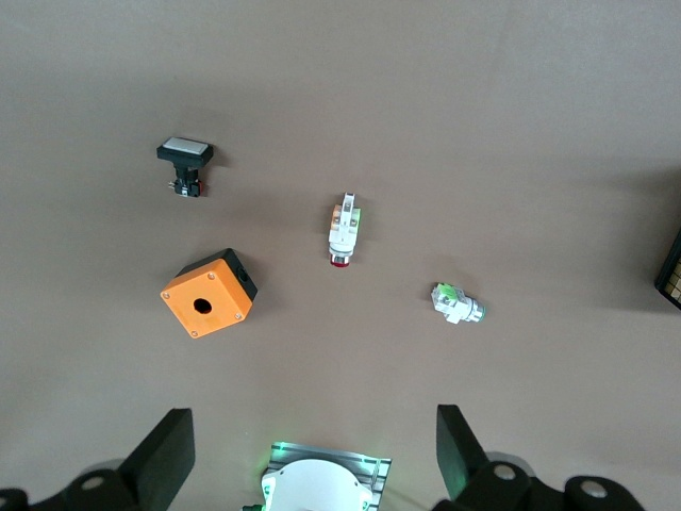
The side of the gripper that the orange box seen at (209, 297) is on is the left.
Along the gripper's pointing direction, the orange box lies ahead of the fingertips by 307 millimeters.
